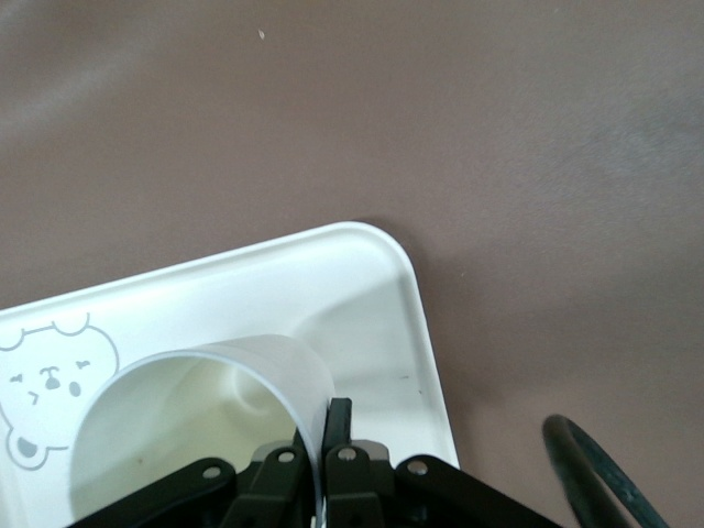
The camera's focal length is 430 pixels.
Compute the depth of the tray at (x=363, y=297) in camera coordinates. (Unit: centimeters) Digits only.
21.9

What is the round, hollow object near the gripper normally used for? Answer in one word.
Drinking

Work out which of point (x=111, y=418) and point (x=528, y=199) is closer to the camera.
point (x=111, y=418)

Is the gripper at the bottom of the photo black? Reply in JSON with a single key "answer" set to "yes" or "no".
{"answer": "yes"}

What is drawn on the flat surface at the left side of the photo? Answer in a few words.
A grey cartoon animal, like a bear

